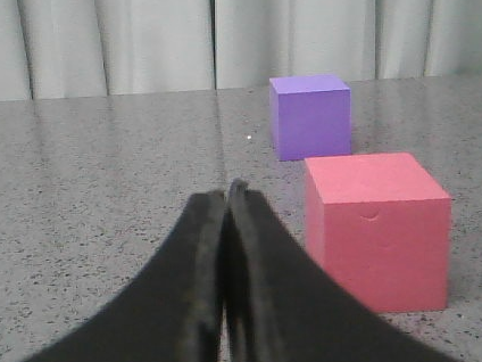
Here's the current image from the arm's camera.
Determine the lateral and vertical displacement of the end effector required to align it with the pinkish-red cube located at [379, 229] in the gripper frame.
Go 0.076 m right and 0.079 m down.
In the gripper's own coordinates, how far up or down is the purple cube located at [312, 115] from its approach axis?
You'd move 0.103 m down.
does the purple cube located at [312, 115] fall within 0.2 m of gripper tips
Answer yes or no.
No.
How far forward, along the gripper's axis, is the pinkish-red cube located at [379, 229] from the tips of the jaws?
About 0.130 m, forward only.
